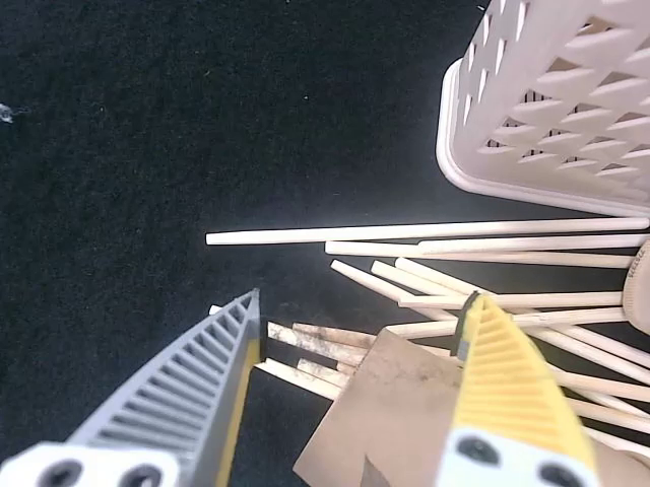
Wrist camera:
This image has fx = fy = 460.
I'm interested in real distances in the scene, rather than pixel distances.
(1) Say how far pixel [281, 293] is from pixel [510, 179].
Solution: 4.4 inches
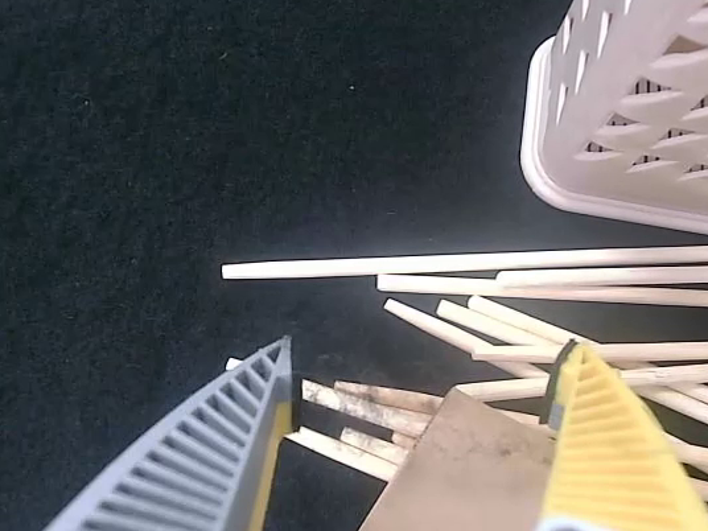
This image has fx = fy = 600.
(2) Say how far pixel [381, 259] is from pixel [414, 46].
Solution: 3.4 inches
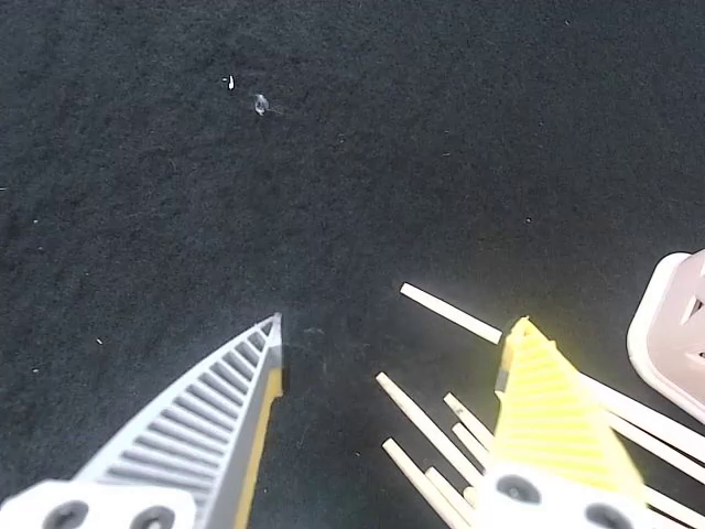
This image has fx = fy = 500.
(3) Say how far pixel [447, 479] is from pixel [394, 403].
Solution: 1.3 inches
